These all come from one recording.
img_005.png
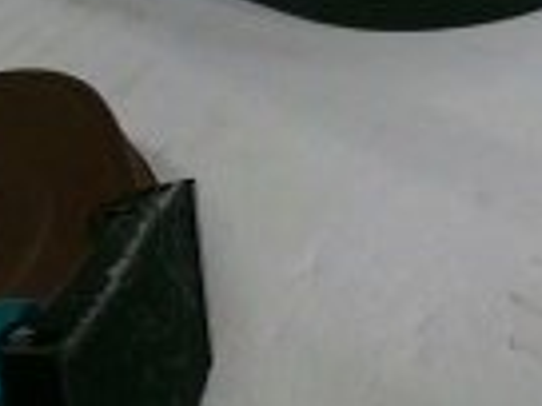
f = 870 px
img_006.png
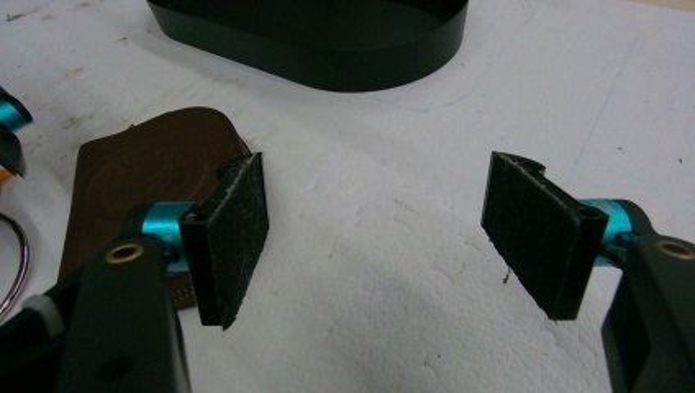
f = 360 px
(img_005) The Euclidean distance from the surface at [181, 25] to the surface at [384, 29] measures 0.059 m.
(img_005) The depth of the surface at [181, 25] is 0.256 m.
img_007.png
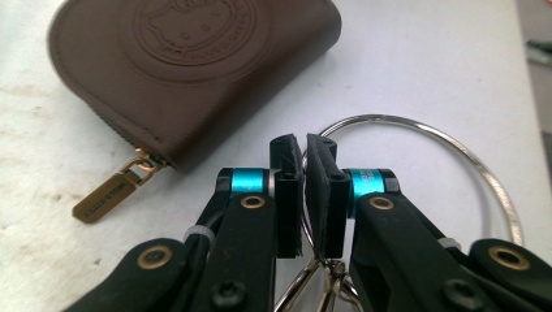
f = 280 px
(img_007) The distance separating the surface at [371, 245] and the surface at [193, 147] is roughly 0.067 m.
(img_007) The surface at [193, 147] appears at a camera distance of 0.101 m.
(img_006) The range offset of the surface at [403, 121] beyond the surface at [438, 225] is 0.047 m.
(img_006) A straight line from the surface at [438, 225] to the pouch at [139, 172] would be 0.141 m long.
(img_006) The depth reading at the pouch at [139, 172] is 0.166 m.
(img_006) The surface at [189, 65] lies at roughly 0.277 m from the camera.
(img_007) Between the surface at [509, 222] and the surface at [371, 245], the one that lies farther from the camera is the surface at [509, 222].
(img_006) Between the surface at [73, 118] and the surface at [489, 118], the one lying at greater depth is the surface at [73, 118].
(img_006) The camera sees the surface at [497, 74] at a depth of 0.230 m.
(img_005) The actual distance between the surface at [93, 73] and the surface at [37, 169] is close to 0.073 m.
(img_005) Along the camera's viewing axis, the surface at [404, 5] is 0.228 m out.
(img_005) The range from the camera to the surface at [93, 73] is 0.249 m.
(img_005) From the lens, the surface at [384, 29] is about 0.235 m away.
